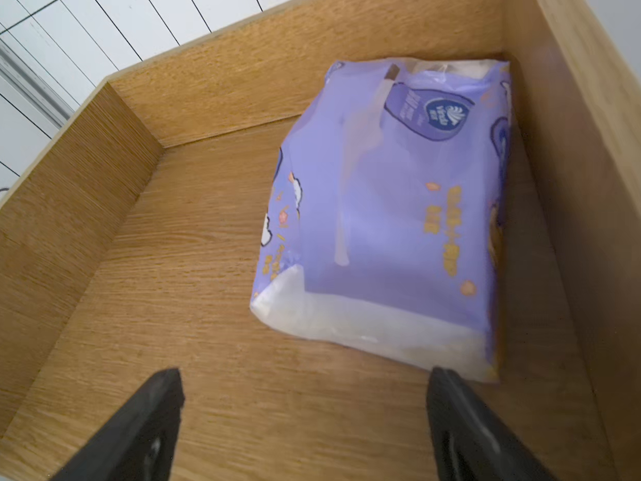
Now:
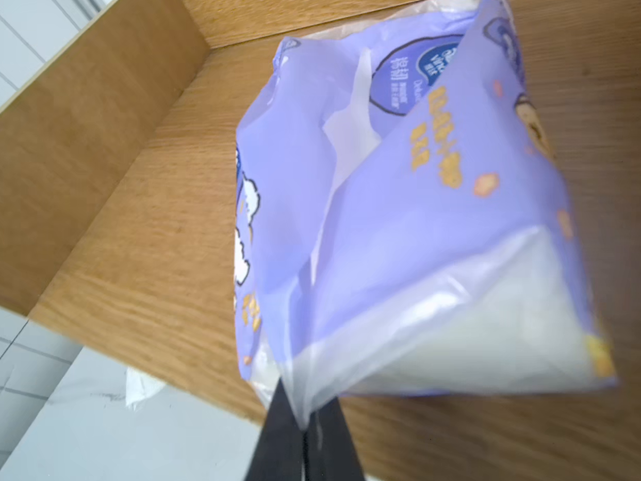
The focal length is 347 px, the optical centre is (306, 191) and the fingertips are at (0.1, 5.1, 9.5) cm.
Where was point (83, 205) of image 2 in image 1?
[42, 333]
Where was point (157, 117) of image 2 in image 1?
[114, 226]
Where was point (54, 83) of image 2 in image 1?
[8, 222]
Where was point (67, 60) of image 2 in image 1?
[20, 196]
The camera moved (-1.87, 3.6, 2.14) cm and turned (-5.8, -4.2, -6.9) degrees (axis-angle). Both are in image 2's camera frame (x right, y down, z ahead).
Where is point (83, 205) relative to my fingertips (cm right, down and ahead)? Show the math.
Match in image 1: (42, 333)
Lens distortion: small, but non-square pixels can throw off triangulation
Depth by eye ~ 23.5 cm
Right of the camera = (x - centre x) * depth / focal length = (83 - 306) * 23.5 / 347 = -15.1 cm
Down from the camera = (y - centre y) * depth / focal length = (205 - 191) * 23.5 / 347 = 0.9 cm
Offset = (right, down, depth) - fingertips = (-15.1, 0.9, 23.5) - (0.1, 5.1, 9.5) = (-15.2, -4.2, 14.0) cm
Is that point where the fingertips would close? no
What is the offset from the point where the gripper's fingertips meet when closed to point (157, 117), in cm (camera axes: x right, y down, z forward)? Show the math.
Match in image 1: (114, 226)
Lens distortion: small, but non-square pixels can throw off triangulation
Depth by eye ~ 28.4 cm
Right of the camera ~ -12.3 cm
Down from the camera ~ -5.6 cm
Offset = (right, down, depth) - fingertips = (-12.3, -5.6, 28.4) - (0.1, 5.1, 9.5) = (-12.4, -10.7, 18.9) cm
Is that point where the fingertips would close? no
